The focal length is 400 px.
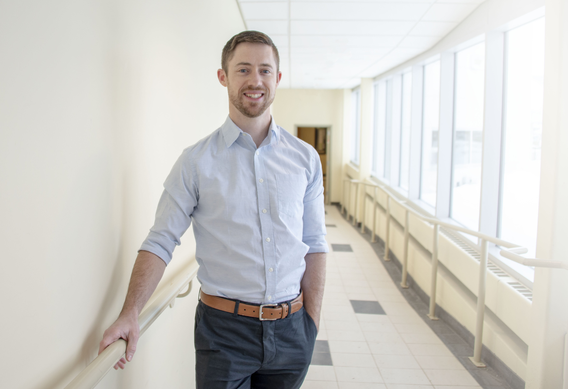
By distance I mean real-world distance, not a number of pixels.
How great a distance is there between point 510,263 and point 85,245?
3068 millimetres

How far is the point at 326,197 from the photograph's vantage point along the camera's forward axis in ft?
36.5

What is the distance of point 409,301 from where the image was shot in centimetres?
446

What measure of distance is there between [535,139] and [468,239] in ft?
3.61

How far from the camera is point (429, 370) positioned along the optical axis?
299 cm

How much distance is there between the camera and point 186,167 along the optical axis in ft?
4.32

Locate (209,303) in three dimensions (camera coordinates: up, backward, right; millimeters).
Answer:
(-367, -1355, -251)

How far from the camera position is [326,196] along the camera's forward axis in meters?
11.2

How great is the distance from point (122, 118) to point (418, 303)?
399 centimetres

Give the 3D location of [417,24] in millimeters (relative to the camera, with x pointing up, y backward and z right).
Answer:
(1759, -4168, 1383)

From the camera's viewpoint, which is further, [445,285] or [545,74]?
[445,285]

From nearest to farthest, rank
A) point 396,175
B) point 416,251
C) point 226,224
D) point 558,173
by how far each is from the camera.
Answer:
point 226,224 → point 558,173 → point 416,251 → point 396,175

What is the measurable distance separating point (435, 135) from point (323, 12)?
260 cm

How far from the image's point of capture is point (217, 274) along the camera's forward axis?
1342mm

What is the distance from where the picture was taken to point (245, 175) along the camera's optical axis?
1373 millimetres

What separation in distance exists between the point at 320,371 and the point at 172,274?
1760 millimetres

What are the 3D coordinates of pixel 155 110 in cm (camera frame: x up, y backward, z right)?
(31, -151, -48)

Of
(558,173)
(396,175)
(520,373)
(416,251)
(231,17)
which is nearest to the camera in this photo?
(558,173)

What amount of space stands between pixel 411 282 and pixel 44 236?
465 centimetres

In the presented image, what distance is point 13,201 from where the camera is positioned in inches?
29.4

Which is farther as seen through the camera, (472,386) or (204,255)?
(472,386)

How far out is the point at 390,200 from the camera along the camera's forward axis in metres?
6.48
